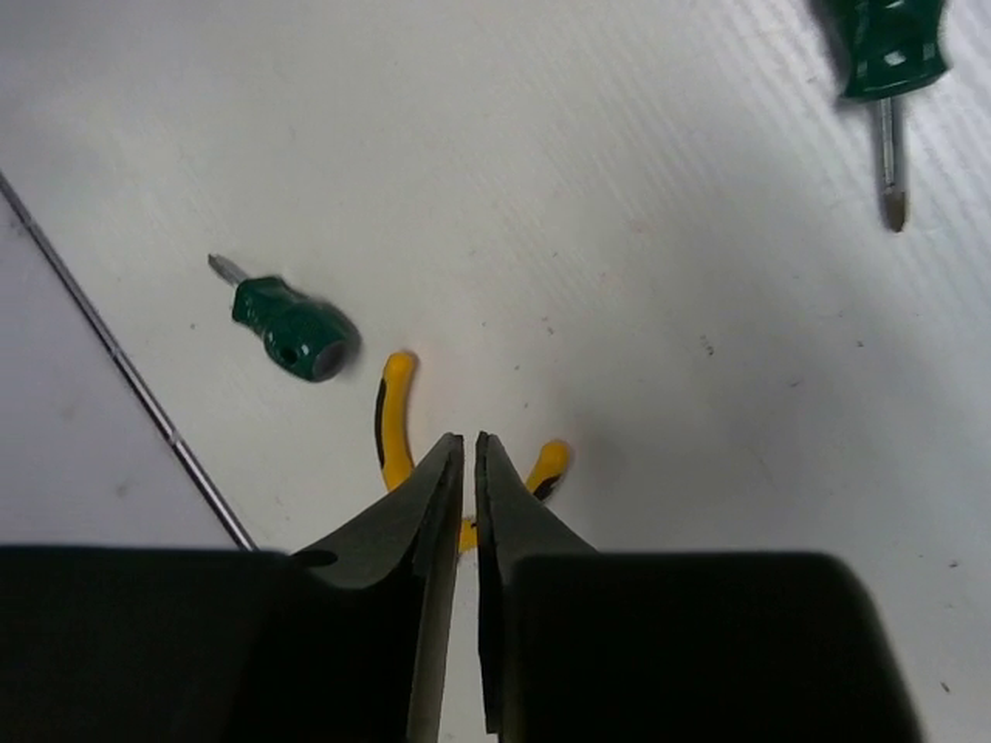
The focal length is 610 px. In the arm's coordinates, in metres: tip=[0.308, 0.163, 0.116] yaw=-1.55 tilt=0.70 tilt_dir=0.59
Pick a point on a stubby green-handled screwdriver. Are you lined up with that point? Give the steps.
Stubby green-handled screwdriver: at (307, 336)
Where the gripper would land if lowered straight down: (591, 349)
Offset right in the picture ≈ -0.120 m
Offset up in the picture ≈ -0.003 m
Picture right, in the arm's axes = (cos(yaw), sin(yaw)) = (cos(-1.55), sin(-1.55)) = (0.021, -1.000)
Picture up, in the arm's axes = (-sin(yaw), cos(yaw)) = (1.000, 0.021)
Move = offset right · picture right + offset up · picture up = -0.120 · (0.021, -1.000) + (-0.003) · (1.000, 0.021) = (-0.006, 0.120) m
Goal = tip + move = (0.308, 0.163) + (-0.006, 0.120) = (0.302, 0.283) m
Distance to move = √((-0.006)² + 0.120²) = 0.120 m
Lined up (within 0.02 m)? 0.120 ≥ 0.02, so no
